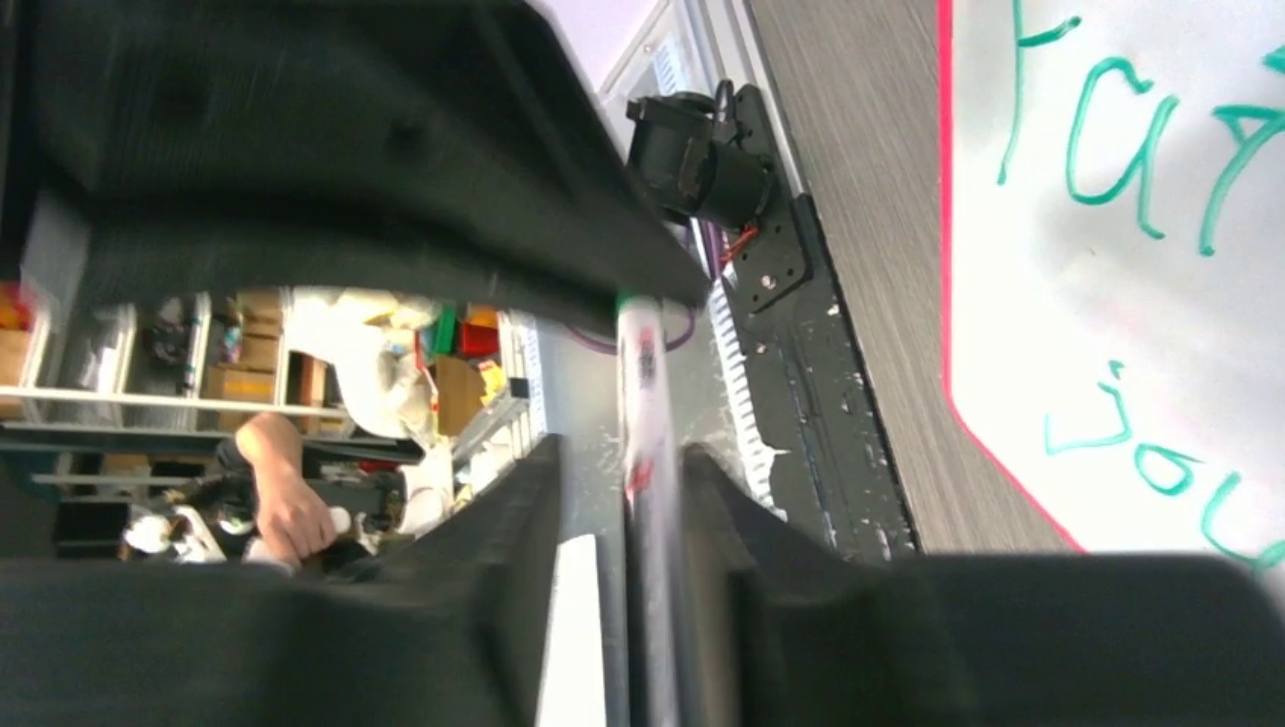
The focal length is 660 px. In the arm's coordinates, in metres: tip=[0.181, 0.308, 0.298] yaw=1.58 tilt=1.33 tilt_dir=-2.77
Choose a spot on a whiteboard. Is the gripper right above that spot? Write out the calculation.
Whiteboard: at (1113, 99)
Going straight down, the gripper lands at: (1069, 495)
Error right in the image ≈ 0.081 m
Error up in the image ≈ 0.085 m
Image right, in the arm's axes = (cos(yaw), sin(yaw)) = (cos(1.58), sin(1.58)) = (-0.009, 1.000)
Image up, in the arm's axes = (-sin(yaw), cos(yaw)) = (-1.000, -0.009)
Move = error right × image right + error up × image up = 0.081 × (-0.009, 1.000) + 0.085 × (-1.000, -0.009) = (-0.086, 0.080) m
Goal = tip + move = (0.181, 0.308) + (-0.086, 0.080) = (0.095, 0.388) m
Distance to move = √((-0.086)² + 0.080²) = 0.117 m
Lined up (within 0.02 m)? 0.117 ≥ 0.02, so no
